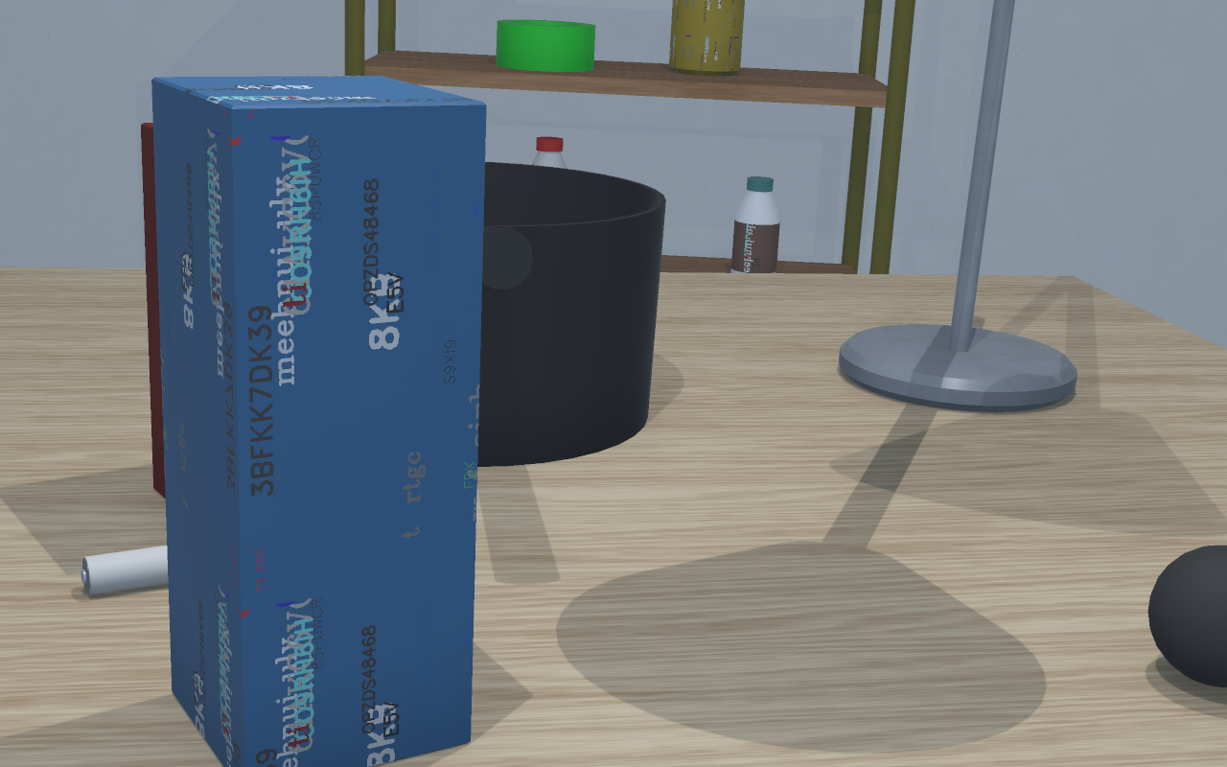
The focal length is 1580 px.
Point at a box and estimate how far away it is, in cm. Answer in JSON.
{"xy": [320, 411], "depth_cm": 43.5}
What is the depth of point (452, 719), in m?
0.486
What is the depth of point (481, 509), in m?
0.688
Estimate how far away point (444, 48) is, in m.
3.188
